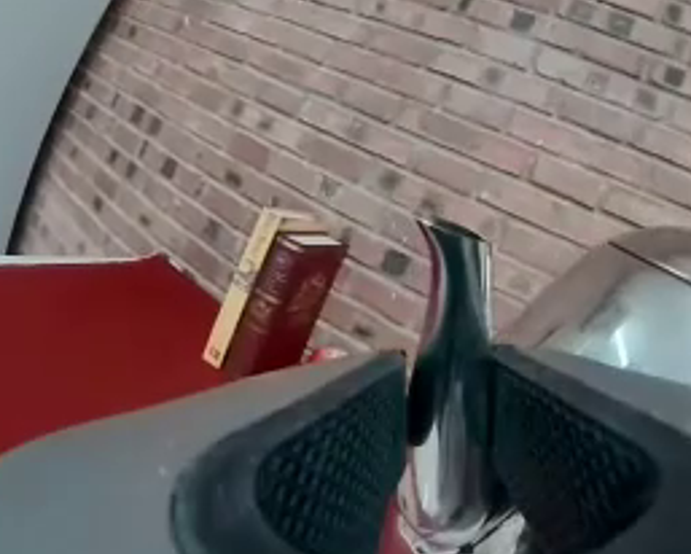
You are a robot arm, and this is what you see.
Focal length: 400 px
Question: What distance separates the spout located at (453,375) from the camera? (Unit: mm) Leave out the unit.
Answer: 104

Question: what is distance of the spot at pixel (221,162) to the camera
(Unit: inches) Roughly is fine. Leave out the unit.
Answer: 31

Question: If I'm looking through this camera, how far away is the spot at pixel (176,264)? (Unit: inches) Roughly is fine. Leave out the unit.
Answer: 33

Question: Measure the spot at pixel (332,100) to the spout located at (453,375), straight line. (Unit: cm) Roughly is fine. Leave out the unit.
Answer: 67

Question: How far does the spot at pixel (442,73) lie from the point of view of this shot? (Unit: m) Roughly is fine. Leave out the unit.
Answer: 0.60

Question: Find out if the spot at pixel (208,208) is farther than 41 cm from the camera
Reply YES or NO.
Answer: YES

